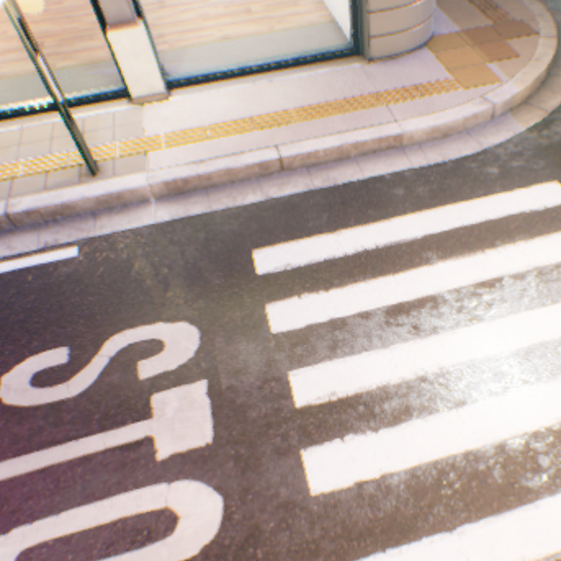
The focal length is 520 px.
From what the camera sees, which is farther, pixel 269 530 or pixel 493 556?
pixel 269 530

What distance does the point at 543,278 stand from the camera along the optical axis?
4301 millimetres

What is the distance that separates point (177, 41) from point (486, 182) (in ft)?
16.8

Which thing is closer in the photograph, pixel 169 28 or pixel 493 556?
pixel 493 556

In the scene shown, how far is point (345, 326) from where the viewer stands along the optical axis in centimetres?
431

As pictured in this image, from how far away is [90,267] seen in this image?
535cm

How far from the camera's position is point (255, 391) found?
4001 mm

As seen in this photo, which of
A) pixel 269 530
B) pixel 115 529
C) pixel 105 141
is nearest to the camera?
pixel 269 530

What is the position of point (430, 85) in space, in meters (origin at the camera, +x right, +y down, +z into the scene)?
(1.85, -2.30, 6.42)

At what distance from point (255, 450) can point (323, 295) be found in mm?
1533

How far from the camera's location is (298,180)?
5818 millimetres

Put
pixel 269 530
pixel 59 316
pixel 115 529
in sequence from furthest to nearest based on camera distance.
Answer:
pixel 59 316 > pixel 115 529 > pixel 269 530

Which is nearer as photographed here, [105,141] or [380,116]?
[380,116]

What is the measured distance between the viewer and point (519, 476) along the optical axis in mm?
3134

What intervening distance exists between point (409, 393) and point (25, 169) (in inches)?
191

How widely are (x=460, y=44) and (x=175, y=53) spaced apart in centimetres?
388

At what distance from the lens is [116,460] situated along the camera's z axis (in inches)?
150

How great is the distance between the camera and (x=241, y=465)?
359cm

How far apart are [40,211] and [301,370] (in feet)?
11.0

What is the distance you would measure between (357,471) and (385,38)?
18.2 feet

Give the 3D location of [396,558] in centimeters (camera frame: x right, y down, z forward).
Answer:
(71, 170, 294)

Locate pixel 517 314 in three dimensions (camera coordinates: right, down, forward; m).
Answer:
(1.97, 0.29, 4.08)

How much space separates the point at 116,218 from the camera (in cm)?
581
